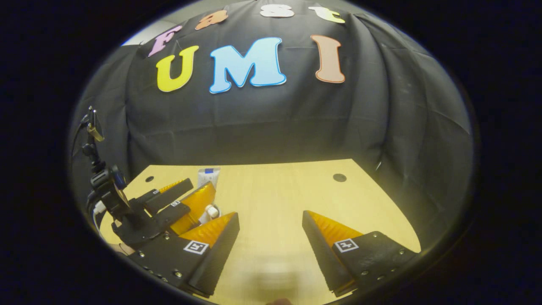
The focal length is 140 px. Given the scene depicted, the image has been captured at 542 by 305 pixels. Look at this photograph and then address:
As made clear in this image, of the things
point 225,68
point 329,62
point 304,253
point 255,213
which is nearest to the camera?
point 304,253

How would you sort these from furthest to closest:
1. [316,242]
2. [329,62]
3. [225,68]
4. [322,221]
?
[225,68]
[329,62]
[322,221]
[316,242]

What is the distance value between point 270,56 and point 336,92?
315 mm

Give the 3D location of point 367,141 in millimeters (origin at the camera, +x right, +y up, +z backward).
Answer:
(451, 82, -527)

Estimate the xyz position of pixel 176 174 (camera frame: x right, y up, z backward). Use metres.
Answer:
(-0.397, -0.084, -0.462)

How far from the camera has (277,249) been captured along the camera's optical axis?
21.8 cm

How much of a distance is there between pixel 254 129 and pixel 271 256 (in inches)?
19.48

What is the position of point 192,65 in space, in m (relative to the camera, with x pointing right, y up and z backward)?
(-0.391, 0.503, -0.428)

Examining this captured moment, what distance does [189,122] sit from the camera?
1.769 ft

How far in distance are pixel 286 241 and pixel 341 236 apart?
205 mm

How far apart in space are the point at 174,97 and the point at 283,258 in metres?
0.820

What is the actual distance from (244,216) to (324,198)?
0.740ft

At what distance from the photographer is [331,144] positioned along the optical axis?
1.826 feet

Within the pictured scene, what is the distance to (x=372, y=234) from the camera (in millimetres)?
64

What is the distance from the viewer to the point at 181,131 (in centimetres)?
55.8

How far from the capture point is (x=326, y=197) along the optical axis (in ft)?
1.147

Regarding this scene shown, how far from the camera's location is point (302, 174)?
1.518ft

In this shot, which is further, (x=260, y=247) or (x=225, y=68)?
(x=225, y=68)

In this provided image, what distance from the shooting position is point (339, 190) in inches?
14.46

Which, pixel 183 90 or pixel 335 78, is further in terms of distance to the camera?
pixel 183 90

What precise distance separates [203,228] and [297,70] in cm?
58.9

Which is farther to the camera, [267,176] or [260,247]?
[267,176]

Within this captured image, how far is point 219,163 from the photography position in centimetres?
60.9
